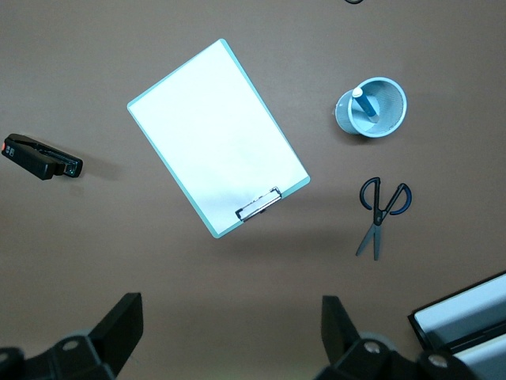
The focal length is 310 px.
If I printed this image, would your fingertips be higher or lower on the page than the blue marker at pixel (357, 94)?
lower
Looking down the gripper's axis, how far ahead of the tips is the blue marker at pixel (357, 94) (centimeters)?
30 centimeters
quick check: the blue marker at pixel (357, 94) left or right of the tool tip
right
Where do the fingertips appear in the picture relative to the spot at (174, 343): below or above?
above
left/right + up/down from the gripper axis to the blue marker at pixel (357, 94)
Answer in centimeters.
16 centimeters right / 17 centimeters up
